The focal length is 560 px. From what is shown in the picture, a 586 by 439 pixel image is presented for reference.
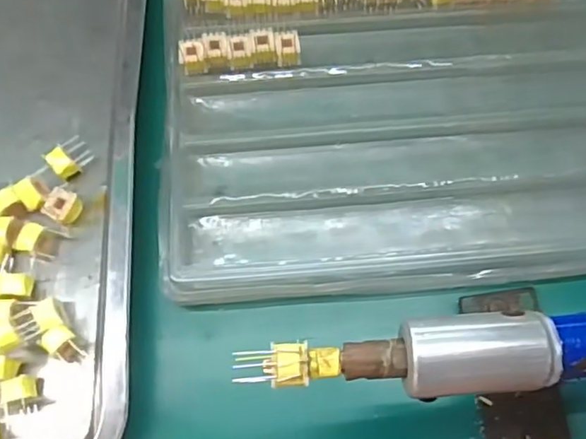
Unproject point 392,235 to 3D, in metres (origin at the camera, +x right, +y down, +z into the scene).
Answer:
(0.055, 0.009, 0.300)

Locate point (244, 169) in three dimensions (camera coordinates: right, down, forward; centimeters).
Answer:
(-2.6, -2.8, 32.1)

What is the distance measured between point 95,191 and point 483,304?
8.76 inches

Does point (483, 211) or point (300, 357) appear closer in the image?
point (300, 357)

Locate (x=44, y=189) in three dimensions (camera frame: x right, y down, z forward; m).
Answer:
(-0.132, -0.016, 0.316)

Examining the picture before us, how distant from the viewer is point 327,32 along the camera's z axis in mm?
355

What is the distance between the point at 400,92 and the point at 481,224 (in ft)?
0.292

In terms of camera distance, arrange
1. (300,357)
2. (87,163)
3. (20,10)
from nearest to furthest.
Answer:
(300,357), (87,163), (20,10)

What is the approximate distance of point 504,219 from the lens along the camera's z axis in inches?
11.76

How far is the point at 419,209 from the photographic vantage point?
11.89 inches

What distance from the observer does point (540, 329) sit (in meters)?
0.165

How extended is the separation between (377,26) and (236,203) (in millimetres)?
150

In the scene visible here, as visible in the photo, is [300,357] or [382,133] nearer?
[300,357]

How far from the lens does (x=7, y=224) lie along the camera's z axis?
1.010 feet

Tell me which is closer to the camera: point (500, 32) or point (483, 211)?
point (483, 211)

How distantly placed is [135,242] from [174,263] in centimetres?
2.2

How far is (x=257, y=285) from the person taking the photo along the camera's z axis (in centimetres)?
28.8

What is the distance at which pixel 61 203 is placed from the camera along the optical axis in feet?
1.029

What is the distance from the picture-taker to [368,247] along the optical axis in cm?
29.8

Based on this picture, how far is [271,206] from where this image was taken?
30.0 centimetres

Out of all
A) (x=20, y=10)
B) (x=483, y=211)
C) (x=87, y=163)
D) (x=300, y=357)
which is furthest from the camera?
(x=20, y=10)

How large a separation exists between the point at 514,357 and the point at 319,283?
138mm

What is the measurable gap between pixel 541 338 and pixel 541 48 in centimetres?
23.6
